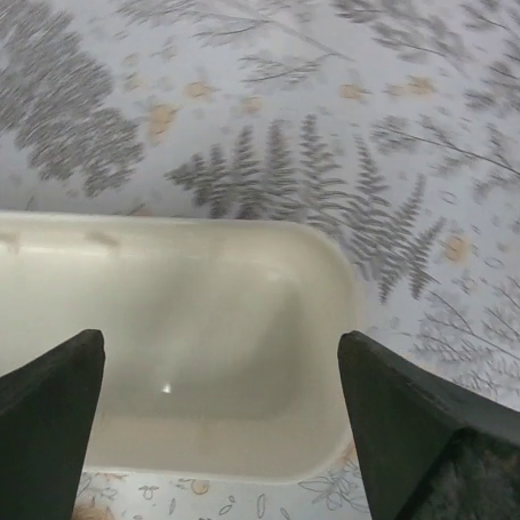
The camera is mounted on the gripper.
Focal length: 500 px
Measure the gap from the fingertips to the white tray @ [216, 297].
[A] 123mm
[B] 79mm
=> A
